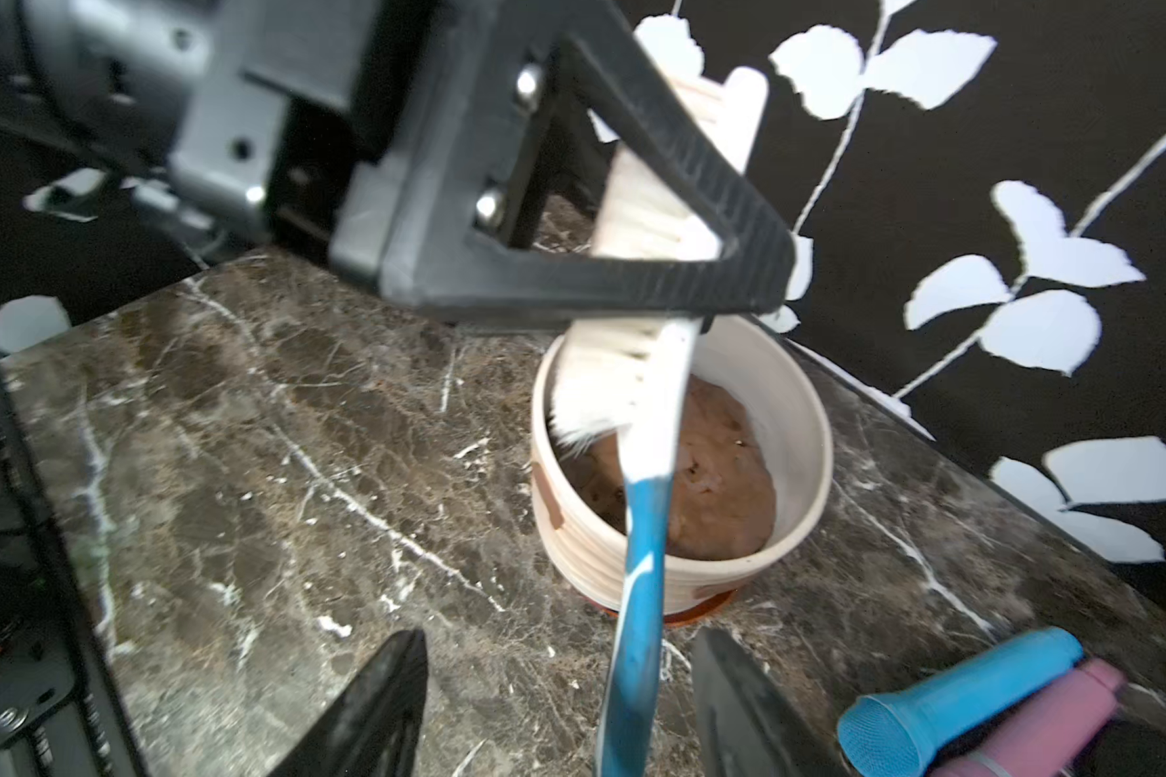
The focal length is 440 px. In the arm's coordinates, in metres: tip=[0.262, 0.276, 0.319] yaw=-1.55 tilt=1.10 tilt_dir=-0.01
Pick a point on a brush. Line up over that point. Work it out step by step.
Brush: pixel (642, 569)
Going straight down, the gripper lands at: (531, 719)
Error right in the image ≈ 0.020 m
Error up in the image ≈ 0.016 m
Image right, in the arm's axes = (cos(yaw), sin(yaw)) = (cos(-1.55), sin(-1.55)) = (0.021, -1.000)
Image up, in the arm's axes = (-sin(yaw), cos(yaw)) = (1.000, 0.021)
Move = error right * image right + error up * image up = 0.020 * (0.021, -1.000) + 0.016 * (1.000, 0.021) = (0.016, -0.020) m
Goal = tip + move = (0.262, 0.276) + (0.016, -0.020) = (0.278, 0.256) m
Distance to move = sqrt(0.016^2 + (-0.020)^2) = 0.026 m
Lined up before the move (within 0.02 m)? 0.026 >= 0.02, so no
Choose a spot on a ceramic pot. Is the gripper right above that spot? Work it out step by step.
Ceramic pot: pixel (810, 427)
Going straight down, the gripper lands at: (531, 719)
Error right in the image ≈ 0.186 m
Error up in the image ≈ 0.152 m
Image right, in the arm's axes = (cos(yaw), sin(yaw)) = (cos(-1.55), sin(-1.55)) = (0.021, -1.000)
Image up, in the arm's axes = (-sin(yaw), cos(yaw)) = (1.000, 0.021)
Move = error right * image right + error up * image up = 0.186 * (0.021, -1.000) + 0.152 * (1.000, 0.021) = (0.156, -0.183) m
Goal = tip + move = (0.262, 0.276) + (0.156, -0.183) = (0.418, 0.093) m
Distance to move = sqrt(0.156^2 + (-0.183)^2) = 0.240 m
Lined up (within 0.02 m)? 0.240 >= 0.02, so no
